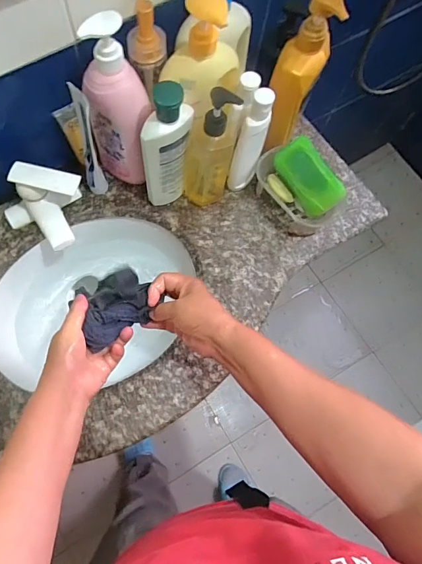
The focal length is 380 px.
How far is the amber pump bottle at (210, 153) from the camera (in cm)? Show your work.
Edge pixels: (223, 86), (198, 206)
True span ≈ 18.1 cm
Span in the image = sqrt((223 - 198)^2 + (206 - 86)^2) = 123 px
Depth = focal length * true span / span in the image = 380 * 18.1 / 123 = 55.9 cm
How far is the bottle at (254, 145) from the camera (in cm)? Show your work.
Edge pixels: (267, 87), (236, 191)
True span ≈ 16.7 cm
Span in the image = sqrt((267 - 236)^2 + (191 - 87)^2) = 109 px
Depth = focal length * true span / span in the image = 380 * 16.7 / 109 = 58.2 cm
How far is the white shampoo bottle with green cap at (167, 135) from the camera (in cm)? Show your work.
Edge pixels: (174, 81), (155, 206)
True span ≈ 18.6 cm
Span in the image = sqrt((174 - 155)^2 + (206 - 81)^2) = 126 px
Depth = focal length * true span / span in the image = 380 * 18.6 / 126 = 56.1 cm
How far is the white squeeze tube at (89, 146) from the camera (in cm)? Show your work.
Edge pixels: (73, 84), (100, 194)
True span ≈ 17.8 cm
Span in the image = sqrt((100 - 73)^2 + (194 - 84)^2) = 113 px
Depth = focal length * true span / span in the image = 380 * 17.8 / 113 = 59.9 cm
